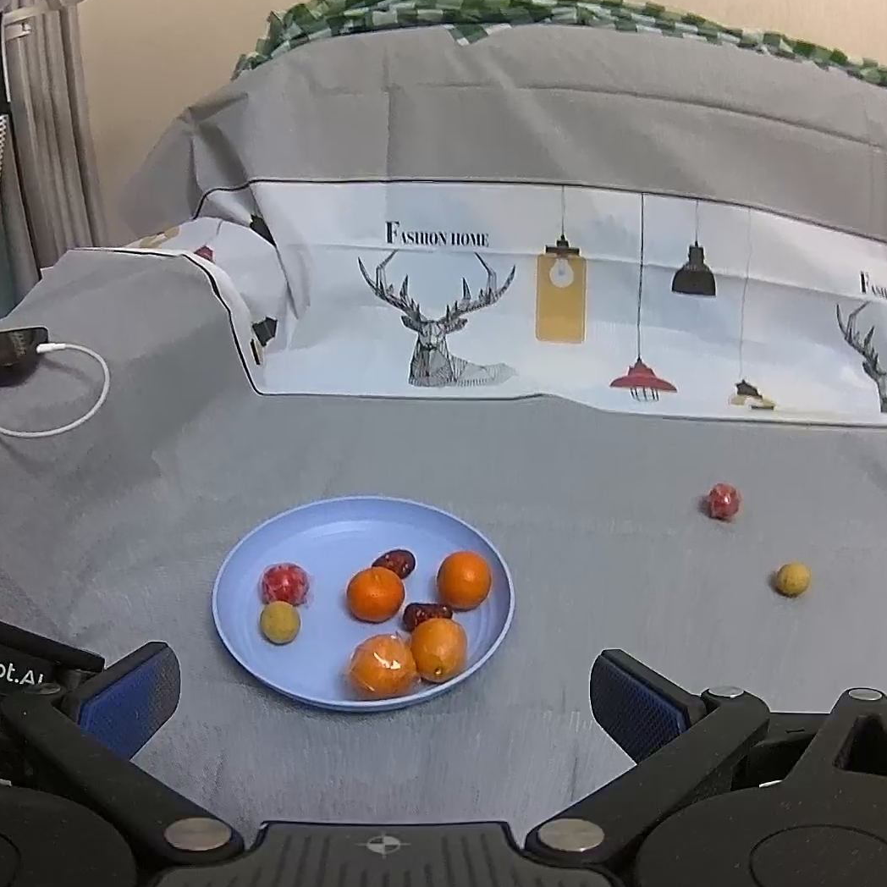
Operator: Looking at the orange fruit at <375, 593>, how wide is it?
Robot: approximately 1.5 inches
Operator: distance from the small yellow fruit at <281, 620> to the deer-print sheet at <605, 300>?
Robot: approximately 21.8 inches
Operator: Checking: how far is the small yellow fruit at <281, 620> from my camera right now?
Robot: approximately 15.6 inches
